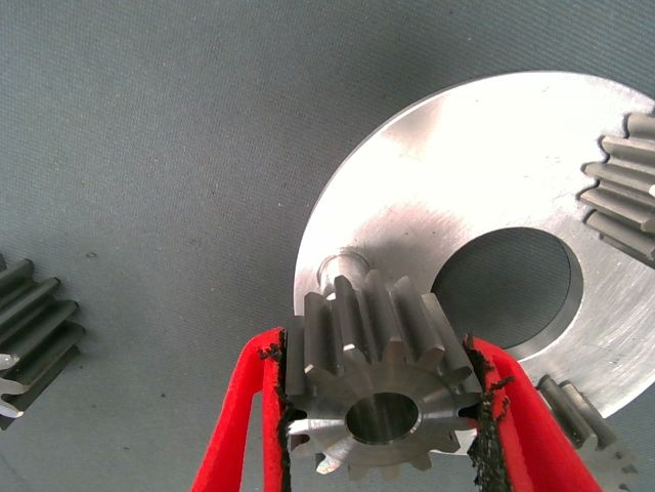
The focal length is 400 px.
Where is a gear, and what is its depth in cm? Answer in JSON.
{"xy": [381, 378], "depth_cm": 7.6}
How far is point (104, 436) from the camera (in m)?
0.163
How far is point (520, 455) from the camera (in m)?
0.069
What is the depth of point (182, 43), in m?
0.109
